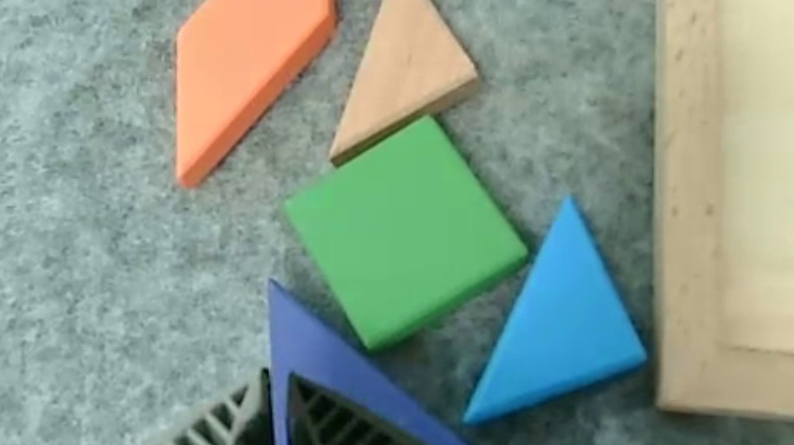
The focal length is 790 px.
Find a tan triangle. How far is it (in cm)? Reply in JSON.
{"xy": [401, 63], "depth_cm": 16.2}
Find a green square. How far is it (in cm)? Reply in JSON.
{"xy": [401, 229], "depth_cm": 14.9}
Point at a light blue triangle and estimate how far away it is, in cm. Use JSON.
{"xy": [557, 326], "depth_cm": 13.7}
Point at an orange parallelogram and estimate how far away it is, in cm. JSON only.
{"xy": [253, 30], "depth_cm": 17.2}
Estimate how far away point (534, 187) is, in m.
0.16
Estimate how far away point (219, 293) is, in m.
0.16
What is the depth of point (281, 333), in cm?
14.1
